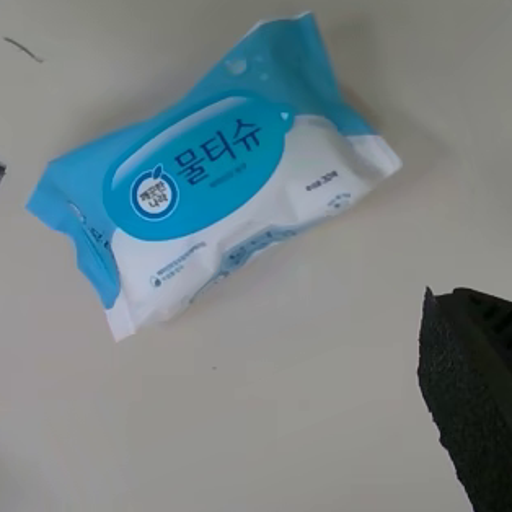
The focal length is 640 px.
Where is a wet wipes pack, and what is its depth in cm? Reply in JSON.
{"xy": [168, 203], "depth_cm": 25.8}
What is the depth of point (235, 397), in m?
0.312
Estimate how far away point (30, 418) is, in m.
0.318
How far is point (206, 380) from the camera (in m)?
0.313
